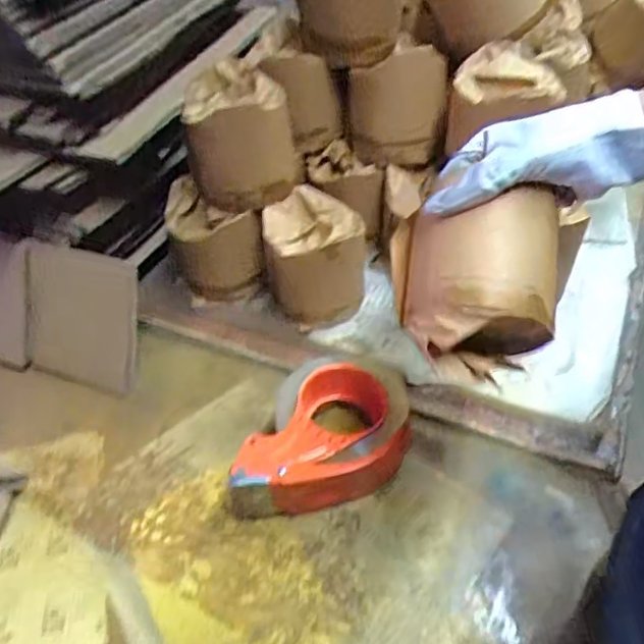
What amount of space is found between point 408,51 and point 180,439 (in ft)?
1.424

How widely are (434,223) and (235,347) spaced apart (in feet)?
1.032

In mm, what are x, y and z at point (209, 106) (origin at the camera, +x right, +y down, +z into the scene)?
(-115, -219, 609)

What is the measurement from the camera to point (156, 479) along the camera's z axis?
21.64 inches

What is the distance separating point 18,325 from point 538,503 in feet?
1.753

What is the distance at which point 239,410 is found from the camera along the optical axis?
597 millimetres

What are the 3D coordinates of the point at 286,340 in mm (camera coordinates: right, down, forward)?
(-38, 20, 647)

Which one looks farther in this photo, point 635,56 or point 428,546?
point 635,56

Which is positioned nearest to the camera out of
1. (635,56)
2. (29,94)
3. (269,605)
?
(269,605)

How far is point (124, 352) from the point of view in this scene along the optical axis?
0.607 metres

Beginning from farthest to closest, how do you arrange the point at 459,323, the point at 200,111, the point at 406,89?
the point at 406,89
the point at 200,111
the point at 459,323

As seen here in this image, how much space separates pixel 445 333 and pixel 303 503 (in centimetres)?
21.9

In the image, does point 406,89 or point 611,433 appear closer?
point 611,433

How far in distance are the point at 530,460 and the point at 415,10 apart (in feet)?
1.763

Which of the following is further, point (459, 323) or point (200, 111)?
point (200, 111)

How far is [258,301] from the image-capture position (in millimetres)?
689

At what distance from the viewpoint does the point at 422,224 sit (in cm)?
41.1

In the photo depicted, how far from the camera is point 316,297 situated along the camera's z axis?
629 millimetres

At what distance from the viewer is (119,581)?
0.479 meters

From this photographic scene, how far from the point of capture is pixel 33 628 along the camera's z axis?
1.521 ft

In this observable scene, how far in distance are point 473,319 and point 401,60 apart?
1.138ft

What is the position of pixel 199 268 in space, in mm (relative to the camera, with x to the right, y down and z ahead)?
(-136, -59, 661)

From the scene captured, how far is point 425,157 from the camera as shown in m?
0.648
